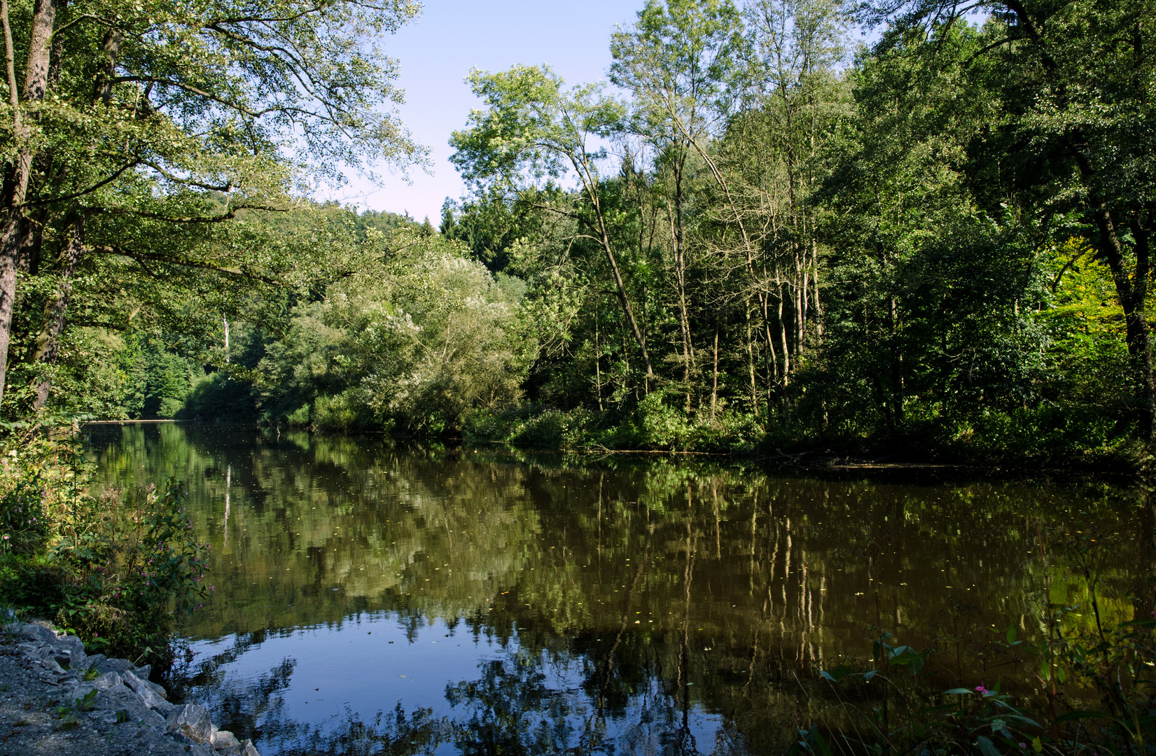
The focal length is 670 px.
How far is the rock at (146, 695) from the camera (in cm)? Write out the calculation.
Edges: (125, 670), (167, 715)
Actual size ≈ 40.2 cm
Apparent size = √((167 - 125)² + (715 - 670)²) = 62 px
Distance = focal length · actual size / apparent size = 670 · 40.2 / 62 = 434.4 cm
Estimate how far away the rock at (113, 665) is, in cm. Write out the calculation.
Edges: (96, 667), (133, 664)
Actual size ≈ 27.6 cm
Apparent size = √((133 - 96)² + (667 - 664)²) = 37 px
Distance = focal length · actual size / apparent size = 670 · 27.6 / 37 = 499.8 cm
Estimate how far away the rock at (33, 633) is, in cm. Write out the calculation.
Edges: (15, 633), (55, 639)
Actual size ≈ 29.2 cm
Apparent size = √((55 - 15)² + (639 - 633)²) = 40 px
Distance = focal length · actual size / apparent size = 670 · 29.2 / 40 = 489.1 cm
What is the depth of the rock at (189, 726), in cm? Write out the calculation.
Edges: (167, 723), (212, 723)
Actual size ≈ 25.9 cm
Apparent size = 212 - 167 = 45 px
Distance = focal length · actual size / apparent size = 670 · 25.9 / 45 = 385.6 cm
